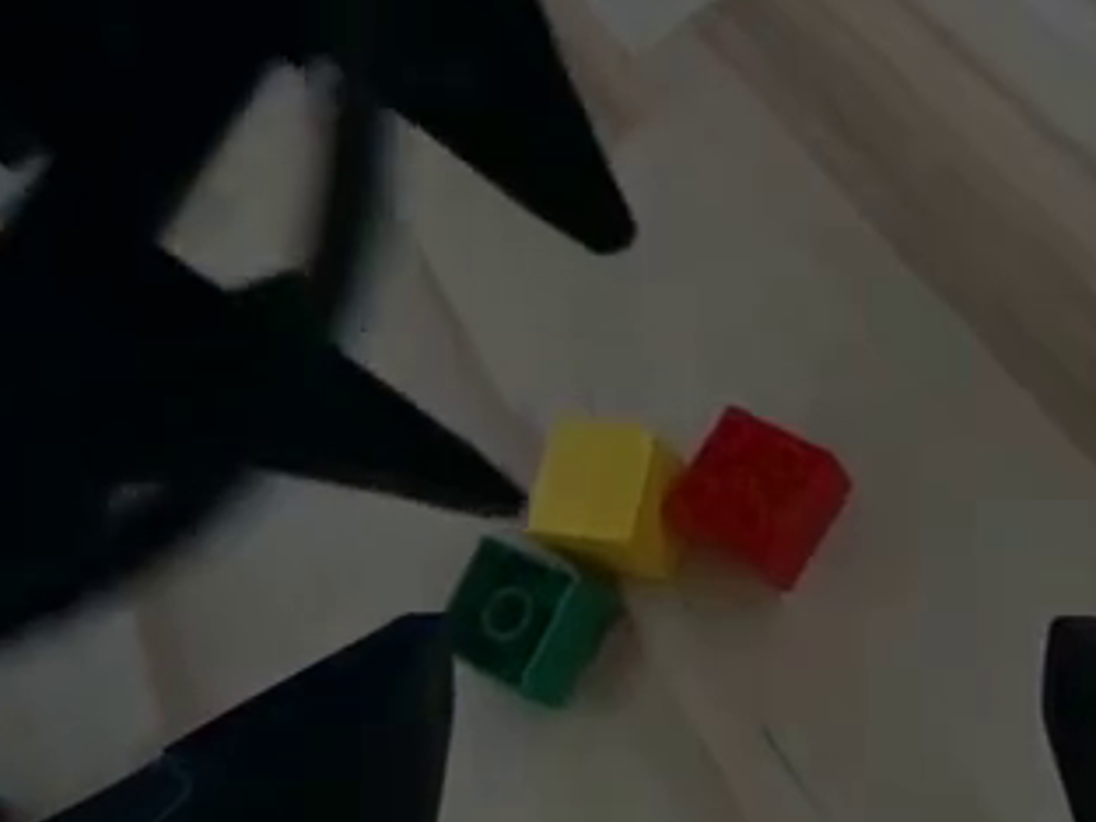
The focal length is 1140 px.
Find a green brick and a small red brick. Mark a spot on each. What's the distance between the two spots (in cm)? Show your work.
Green brick: pixel (537, 610), depth ≈ 27.7 cm
Small red brick: pixel (761, 491), depth ≈ 26.7 cm
Difference in the image plane ≈ 6.1 cm
Depth difference = 27.7 − 26.7 = 1.0 cm
Total distance = √(difference in the image plane² + depth difference²) = √(6.1² + 1.0²) = 6.2 cm
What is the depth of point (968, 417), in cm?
27.6
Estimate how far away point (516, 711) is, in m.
0.292
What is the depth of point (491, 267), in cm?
35.9
